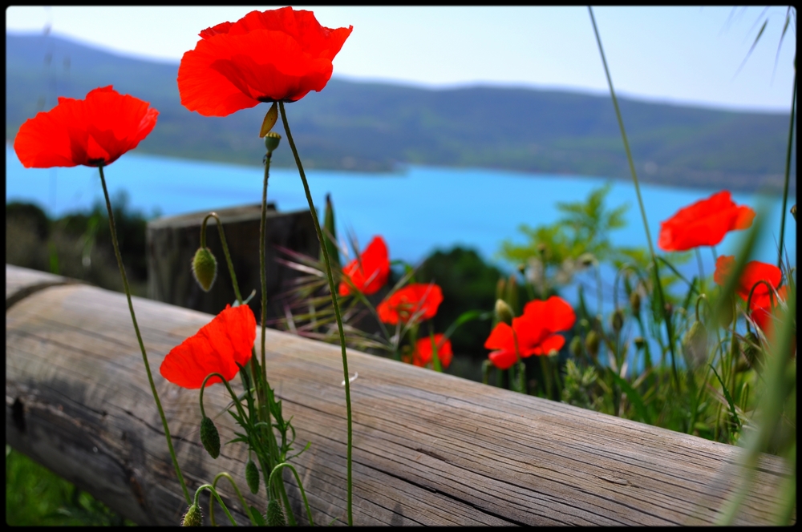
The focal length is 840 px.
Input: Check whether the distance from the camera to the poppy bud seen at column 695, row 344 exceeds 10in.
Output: Yes.
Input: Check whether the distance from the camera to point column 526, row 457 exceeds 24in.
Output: No.
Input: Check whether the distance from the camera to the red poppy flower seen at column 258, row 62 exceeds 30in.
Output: No.
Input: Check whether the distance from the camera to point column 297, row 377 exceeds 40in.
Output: No.
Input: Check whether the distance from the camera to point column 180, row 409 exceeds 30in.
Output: No.
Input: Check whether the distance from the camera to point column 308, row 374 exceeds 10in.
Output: Yes.
